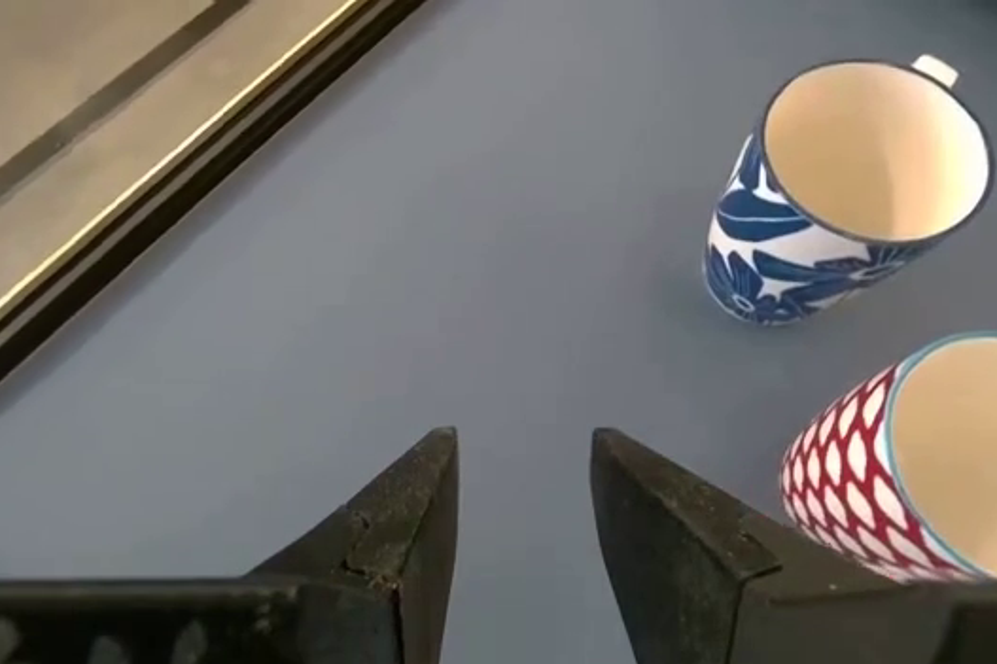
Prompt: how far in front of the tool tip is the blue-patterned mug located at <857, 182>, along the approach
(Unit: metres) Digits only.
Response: 0.18

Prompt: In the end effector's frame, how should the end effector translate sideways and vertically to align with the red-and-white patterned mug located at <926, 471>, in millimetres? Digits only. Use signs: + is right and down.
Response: (189, 87)

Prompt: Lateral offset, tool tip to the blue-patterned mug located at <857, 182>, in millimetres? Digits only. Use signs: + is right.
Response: 157

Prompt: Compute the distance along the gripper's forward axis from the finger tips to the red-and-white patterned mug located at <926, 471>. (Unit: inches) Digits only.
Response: 5

